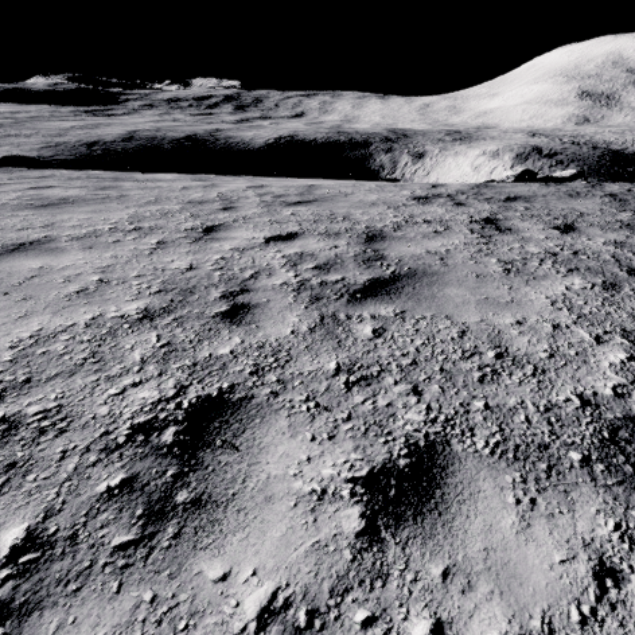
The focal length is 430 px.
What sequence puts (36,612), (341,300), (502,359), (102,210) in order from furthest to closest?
(102,210) > (341,300) > (502,359) > (36,612)

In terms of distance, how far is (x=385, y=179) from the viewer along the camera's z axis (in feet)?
47.7

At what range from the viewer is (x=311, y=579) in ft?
4.80

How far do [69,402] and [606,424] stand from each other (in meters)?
2.88

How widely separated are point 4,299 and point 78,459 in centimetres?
232

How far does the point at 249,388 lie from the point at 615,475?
1.86m

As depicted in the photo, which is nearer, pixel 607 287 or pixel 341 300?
pixel 341 300

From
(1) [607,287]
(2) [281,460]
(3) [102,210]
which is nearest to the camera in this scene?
(2) [281,460]

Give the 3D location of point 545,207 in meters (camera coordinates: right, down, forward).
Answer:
(4.03, -1.93, 7.72)

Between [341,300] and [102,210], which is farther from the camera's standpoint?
[102,210]

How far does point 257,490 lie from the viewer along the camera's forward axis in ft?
5.93

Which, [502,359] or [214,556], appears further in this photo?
[502,359]

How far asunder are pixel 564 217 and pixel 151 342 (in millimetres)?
6770

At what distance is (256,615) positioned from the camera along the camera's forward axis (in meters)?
1.35

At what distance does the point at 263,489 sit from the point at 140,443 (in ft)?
2.21

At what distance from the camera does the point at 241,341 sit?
2.99m

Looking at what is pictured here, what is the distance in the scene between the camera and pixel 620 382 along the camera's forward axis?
8.64 ft

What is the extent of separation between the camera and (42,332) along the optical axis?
3.03m

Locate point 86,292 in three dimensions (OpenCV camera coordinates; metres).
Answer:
(-1.99, -0.21, 3.71)

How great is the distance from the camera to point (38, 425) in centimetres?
214

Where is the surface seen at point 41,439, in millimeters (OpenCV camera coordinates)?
(-1337, 590, 2054)

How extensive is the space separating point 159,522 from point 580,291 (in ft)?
13.1

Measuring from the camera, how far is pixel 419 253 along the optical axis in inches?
196
